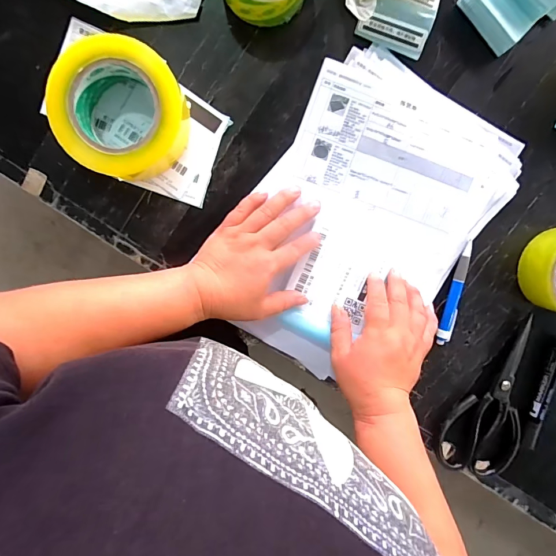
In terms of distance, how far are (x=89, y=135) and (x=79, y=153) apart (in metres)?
0.026

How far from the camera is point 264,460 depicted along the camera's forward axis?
20.0 cm

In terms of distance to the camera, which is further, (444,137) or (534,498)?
(534,498)

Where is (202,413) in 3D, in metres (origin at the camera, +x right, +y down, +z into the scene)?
(-0.040, 0.071, 0.196)

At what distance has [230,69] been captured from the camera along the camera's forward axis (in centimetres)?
39.7

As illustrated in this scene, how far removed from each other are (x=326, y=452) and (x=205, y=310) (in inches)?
7.19

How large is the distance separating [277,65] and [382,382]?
1.142 feet

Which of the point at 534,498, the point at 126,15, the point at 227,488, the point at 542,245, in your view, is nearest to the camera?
the point at 227,488

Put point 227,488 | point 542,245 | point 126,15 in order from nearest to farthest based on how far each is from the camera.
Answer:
1. point 227,488
2. point 126,15
3. point 542,245

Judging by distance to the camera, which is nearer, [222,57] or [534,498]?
[222,57]

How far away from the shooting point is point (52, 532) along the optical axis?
0.122 metres

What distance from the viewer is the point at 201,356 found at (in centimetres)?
23.1

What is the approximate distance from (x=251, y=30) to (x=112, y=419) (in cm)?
39.9

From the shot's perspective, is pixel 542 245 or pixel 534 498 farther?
pixel 534 498

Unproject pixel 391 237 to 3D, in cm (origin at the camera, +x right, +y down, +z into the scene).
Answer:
(12.9, -4.6, 42.3)

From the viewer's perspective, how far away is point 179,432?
0.178 meters

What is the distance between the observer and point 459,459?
471 mm

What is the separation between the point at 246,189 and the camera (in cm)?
41.5

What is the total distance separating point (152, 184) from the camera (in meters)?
0.407

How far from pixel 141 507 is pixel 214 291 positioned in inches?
9.03

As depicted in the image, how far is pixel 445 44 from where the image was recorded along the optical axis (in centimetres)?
40.0

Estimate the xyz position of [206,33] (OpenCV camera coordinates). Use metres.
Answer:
(-0.075, -0.256, 0.389)

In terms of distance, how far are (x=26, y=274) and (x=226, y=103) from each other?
1.124 m
